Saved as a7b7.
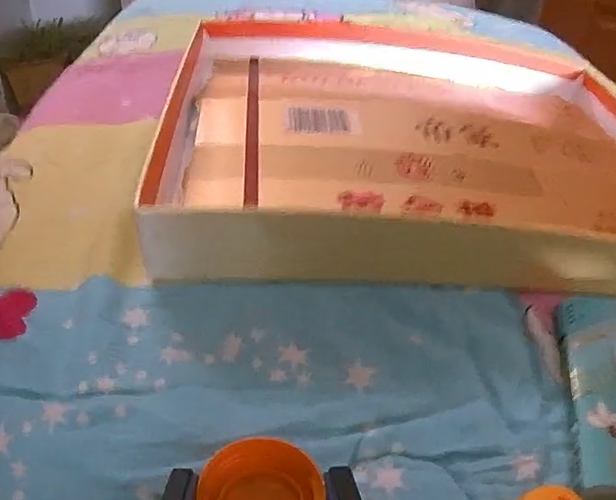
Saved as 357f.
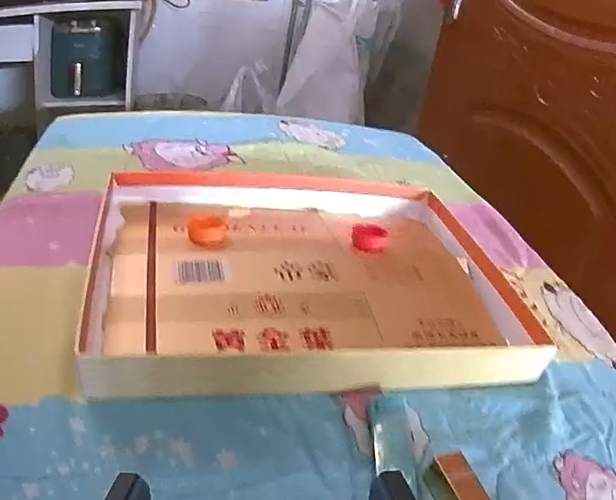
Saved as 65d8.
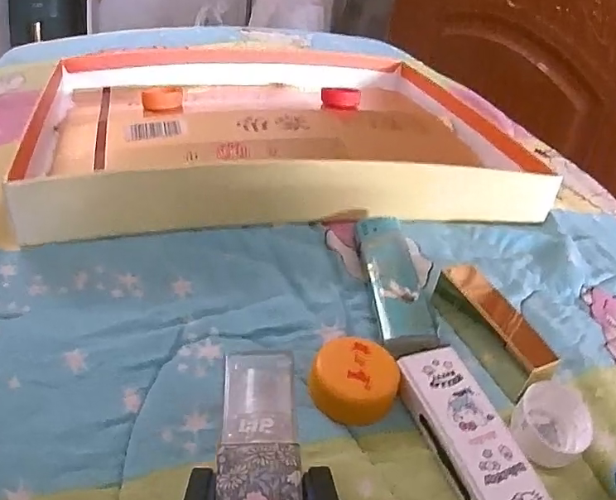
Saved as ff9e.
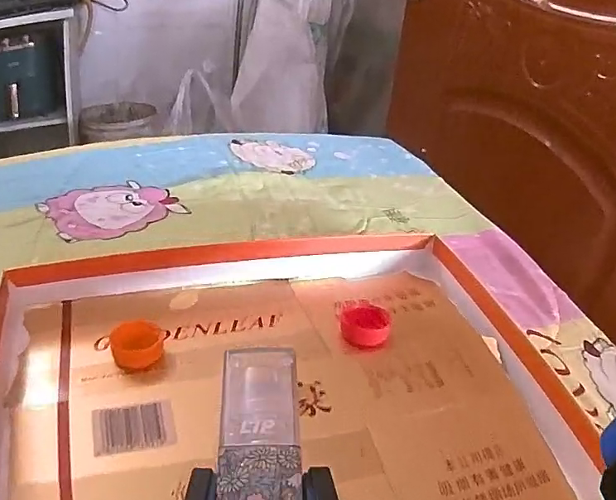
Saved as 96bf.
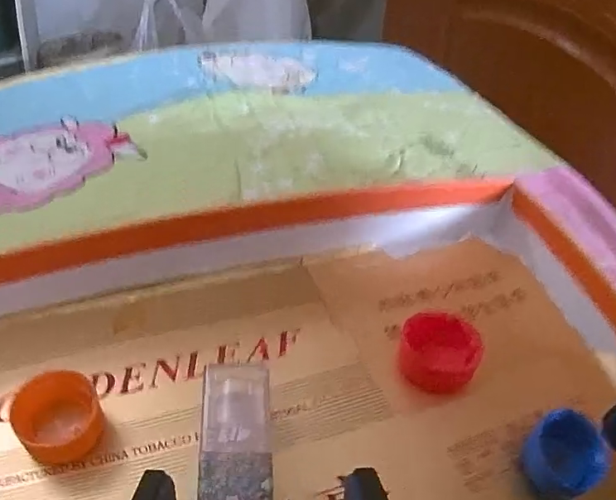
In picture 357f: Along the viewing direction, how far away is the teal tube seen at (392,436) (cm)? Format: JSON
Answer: {"value_cm": 25.1}
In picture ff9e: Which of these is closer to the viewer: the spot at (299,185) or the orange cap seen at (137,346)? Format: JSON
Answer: {"value": "orange cap seen at (137,346)"}
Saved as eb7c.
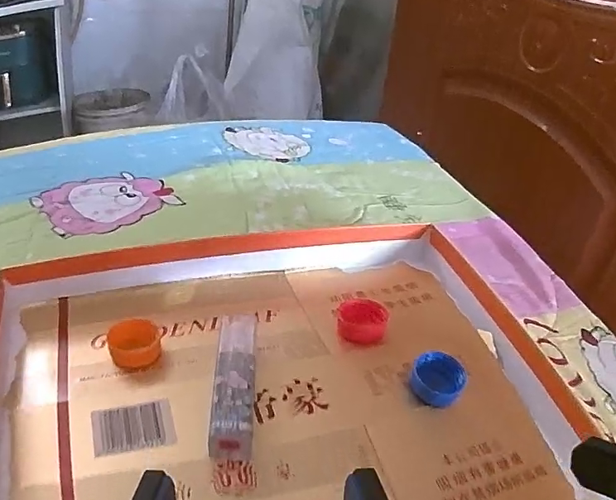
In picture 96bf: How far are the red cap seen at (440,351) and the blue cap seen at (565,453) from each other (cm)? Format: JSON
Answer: {"value_cm": 5.9}
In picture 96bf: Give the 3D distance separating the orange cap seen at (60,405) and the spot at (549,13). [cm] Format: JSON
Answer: {"value_cm": 71.4}
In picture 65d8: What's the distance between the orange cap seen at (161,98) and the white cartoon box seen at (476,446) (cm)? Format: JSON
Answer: {"value_cm": 30.6}
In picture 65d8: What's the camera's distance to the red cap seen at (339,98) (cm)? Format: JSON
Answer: {"value_cm": 37.4}
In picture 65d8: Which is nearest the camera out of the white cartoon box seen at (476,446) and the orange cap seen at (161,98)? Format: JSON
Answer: {"value": "white cartoon box"}
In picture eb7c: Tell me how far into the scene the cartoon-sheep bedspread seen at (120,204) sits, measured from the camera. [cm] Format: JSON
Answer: {"value_cm": 41.2}
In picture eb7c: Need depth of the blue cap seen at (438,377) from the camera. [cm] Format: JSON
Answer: {"value_cm": 26.9}
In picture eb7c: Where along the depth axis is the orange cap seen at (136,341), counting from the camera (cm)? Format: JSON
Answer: {"value_cm": 26.6}
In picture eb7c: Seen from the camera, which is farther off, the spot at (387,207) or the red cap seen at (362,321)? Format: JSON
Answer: {"value": "spot at (387,207)"}
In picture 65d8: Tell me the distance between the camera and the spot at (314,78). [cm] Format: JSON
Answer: {"value_cm": 43.7}
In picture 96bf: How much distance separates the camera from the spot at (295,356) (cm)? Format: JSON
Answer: {"value_cm": 17.7}
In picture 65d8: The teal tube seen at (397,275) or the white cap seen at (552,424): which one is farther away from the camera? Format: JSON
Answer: {"value": "teal tube"}
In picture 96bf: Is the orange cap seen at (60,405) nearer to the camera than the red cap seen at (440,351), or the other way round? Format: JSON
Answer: {"value": "orange cap"}
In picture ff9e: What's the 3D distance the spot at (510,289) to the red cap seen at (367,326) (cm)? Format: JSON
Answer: {"value_cm": 16.4}
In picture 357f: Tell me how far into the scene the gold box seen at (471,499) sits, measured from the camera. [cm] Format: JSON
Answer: {"value_cm": 21.7}
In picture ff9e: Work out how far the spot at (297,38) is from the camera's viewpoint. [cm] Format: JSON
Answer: {"value_cm": 136.8}
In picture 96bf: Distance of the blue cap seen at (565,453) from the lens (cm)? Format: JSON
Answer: {"value_cm": 15.1}
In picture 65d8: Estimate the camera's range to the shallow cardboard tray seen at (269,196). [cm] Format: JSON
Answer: {"value_cm": 23.4}
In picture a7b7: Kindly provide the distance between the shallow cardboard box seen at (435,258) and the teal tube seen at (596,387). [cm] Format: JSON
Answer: {"value_cm": 7.4}
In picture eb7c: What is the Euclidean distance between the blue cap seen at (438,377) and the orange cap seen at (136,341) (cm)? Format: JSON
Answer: {"value_cm": 16.9}
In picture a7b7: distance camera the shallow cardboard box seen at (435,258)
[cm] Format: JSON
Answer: {"value_cm": 18.1}
